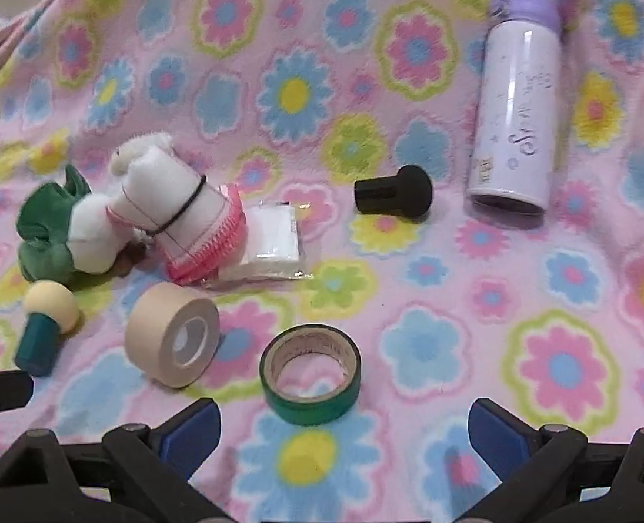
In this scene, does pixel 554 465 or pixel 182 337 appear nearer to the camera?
pixel 554 465

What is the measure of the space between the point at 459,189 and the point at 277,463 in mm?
253

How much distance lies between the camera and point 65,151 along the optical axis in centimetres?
37.4

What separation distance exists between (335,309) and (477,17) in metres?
0.277

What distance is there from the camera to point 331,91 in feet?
1.112

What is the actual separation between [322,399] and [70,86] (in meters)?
0.412

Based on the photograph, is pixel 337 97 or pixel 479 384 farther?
pixel 337 97

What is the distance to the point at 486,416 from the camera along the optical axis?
4.47 inches

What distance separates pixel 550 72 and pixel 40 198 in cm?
37.8

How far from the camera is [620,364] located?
19.5 cm

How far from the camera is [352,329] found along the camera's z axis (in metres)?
0.237

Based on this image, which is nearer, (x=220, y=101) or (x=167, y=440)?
(x=167, y=440)

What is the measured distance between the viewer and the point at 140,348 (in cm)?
19.3

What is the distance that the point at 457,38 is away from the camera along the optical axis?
0.314 meters

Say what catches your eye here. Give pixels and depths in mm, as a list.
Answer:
- bottle [519, 109]: 277 mm
- flat white packet [272, 241]: 269 mm
- rolled white cloth [183, 215]: 233 mm

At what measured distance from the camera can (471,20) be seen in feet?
1.037

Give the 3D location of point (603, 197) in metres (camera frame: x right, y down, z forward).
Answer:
(0.196, -0.050, 0.262)

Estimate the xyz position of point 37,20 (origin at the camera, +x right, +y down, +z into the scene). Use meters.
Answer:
(-0.328, -0.283, 0.369)
